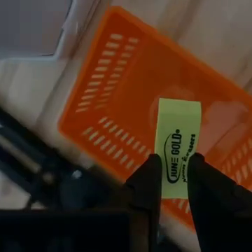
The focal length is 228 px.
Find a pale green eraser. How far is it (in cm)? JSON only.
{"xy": [178, 148], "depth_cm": 10.3}
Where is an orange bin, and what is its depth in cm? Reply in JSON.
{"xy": [117, 83], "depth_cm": 21.3}
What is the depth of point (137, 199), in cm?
6.4
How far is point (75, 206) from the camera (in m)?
0.26
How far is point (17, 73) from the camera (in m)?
0.26
